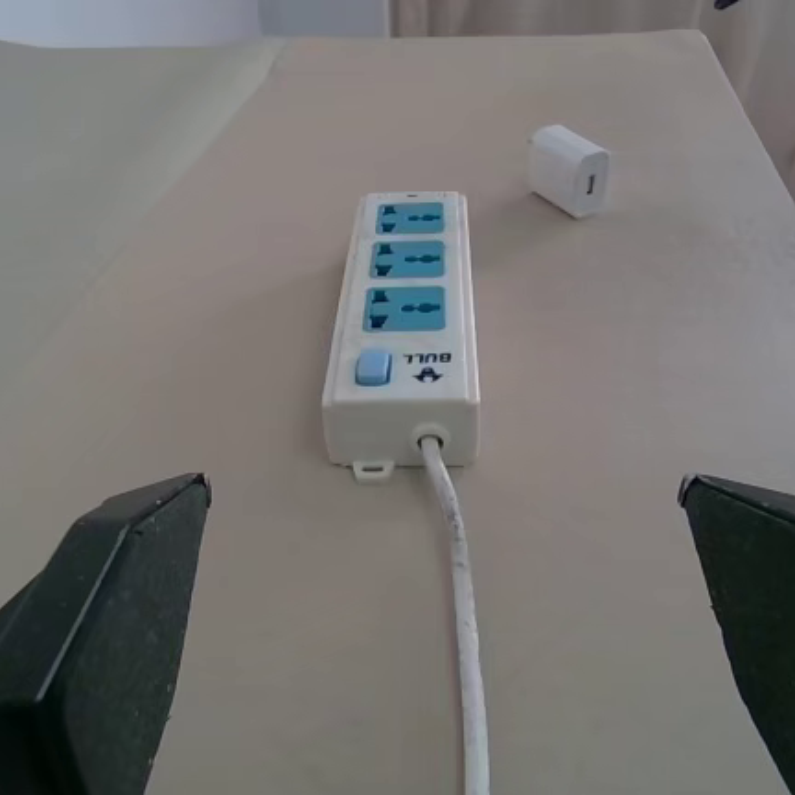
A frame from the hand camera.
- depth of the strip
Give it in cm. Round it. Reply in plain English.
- The range from the camera to the strip is 28 centimetres.
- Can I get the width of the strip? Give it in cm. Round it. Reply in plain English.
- The strip measures 5 centimetres across.
